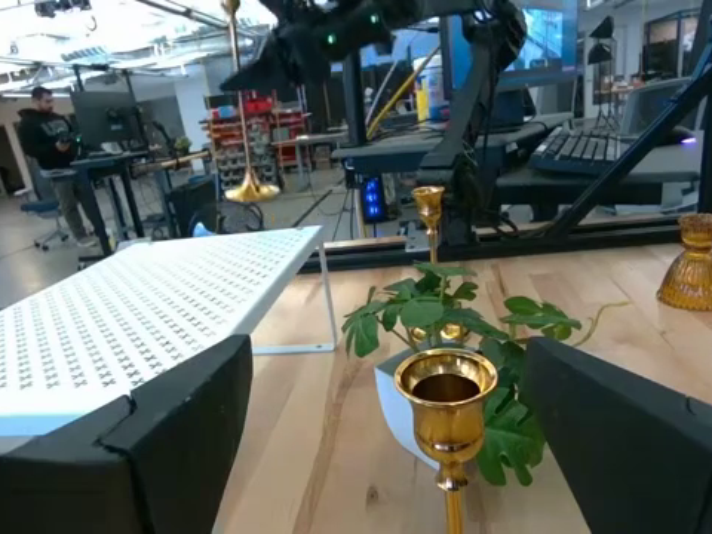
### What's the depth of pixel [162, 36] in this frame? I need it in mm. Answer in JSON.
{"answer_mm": 4069}

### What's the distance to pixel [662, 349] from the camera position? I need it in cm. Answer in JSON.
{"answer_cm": 47.4}

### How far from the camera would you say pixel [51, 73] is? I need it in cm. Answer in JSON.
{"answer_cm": 422.8}

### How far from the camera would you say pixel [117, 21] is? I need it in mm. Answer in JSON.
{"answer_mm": 4005}

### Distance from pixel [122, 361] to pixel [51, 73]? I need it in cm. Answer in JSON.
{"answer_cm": 506.2}

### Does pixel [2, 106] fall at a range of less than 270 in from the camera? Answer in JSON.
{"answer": true}

